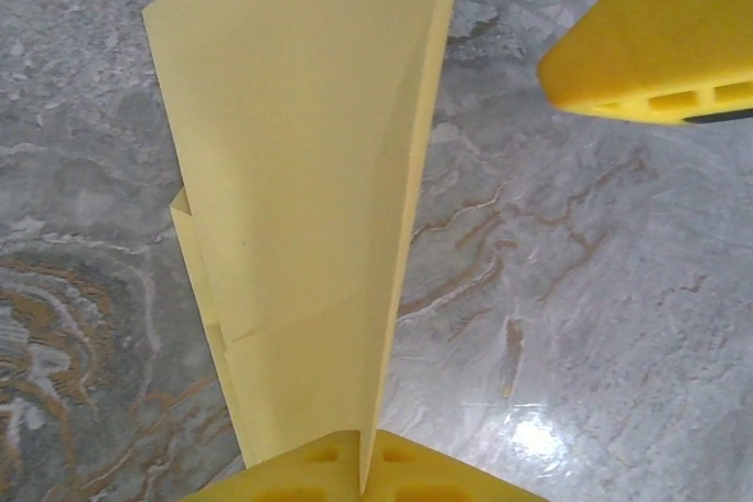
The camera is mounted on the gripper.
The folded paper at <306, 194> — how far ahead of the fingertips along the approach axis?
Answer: 6.8 centimetres more.
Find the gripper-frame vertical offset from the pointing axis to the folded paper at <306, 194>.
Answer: Go 3.0 centimetres up.
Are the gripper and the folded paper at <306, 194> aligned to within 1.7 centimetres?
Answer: Nope
